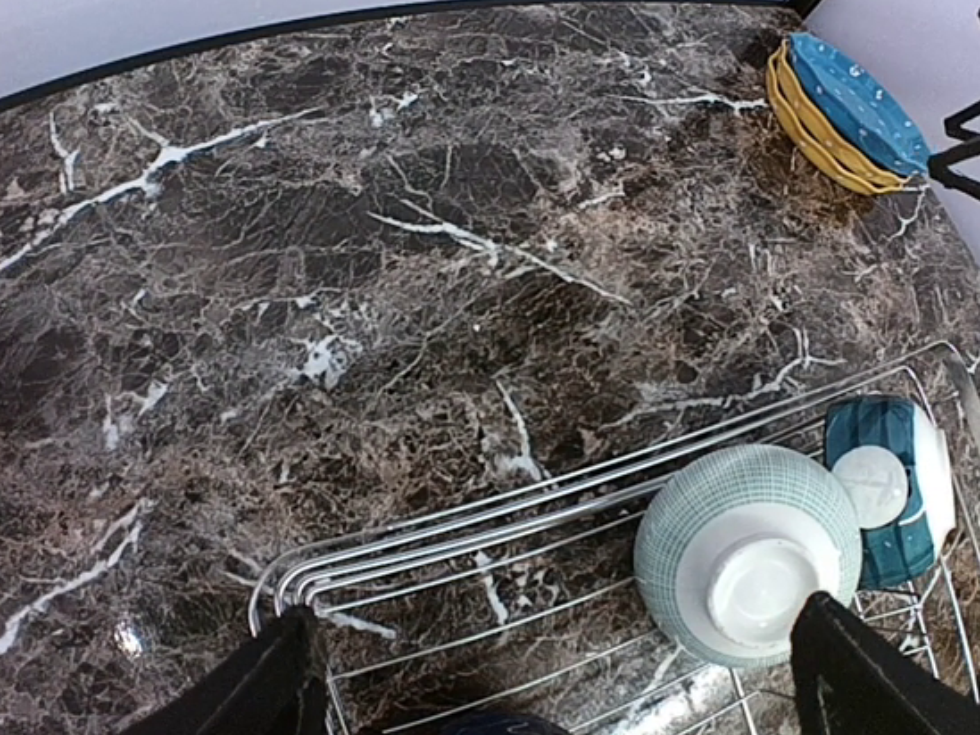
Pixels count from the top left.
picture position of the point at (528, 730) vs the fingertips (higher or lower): Lower.
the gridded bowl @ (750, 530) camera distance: 9.0 inches.
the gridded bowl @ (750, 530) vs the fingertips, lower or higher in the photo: Higher.
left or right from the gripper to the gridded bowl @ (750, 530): Right.
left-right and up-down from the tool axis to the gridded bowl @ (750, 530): 3.1 inches right, then 3.4 inches down.
